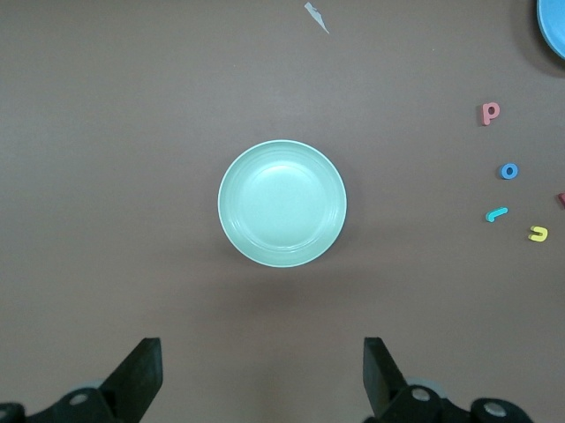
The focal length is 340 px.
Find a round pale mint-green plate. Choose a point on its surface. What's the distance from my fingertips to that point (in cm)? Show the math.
Where the fingertips would meet: at (263, 344), depth ≈ 16.4 cm
Round pale mint-green plate: at (281, 197), depth ≈ 54.2 cm
Ahead = object depth - fingertip depth = 54.2 - 16.4 = 37.8 cm
Right of the fingertips ≈ 0.4 cm
Down from the fingertips ≈ -9.0 cm
Straight-line distance = √(ahead² + right² + down²) = √(37.8² + 0.4² + (-9.0)²) = 38.9 cm
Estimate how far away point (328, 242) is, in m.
0.532
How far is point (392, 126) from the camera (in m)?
0.528
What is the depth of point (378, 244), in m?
0.557
